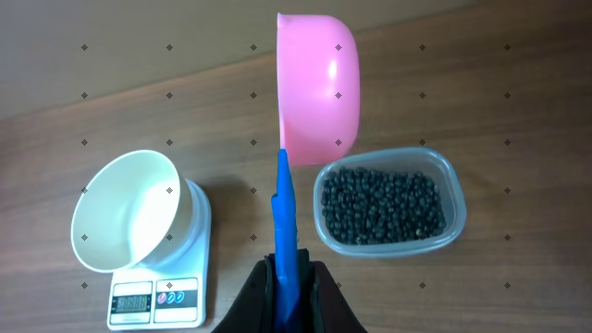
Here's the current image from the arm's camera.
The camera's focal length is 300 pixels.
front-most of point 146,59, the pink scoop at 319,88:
the pink scoop at 319,88
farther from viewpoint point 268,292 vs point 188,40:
point 188,40
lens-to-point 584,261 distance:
32.3 cm
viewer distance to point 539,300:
31.8 cm
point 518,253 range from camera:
34.2 cm
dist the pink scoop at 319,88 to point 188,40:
53.2 cm
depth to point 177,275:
41.8 cm
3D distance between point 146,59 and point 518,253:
68.5 cm
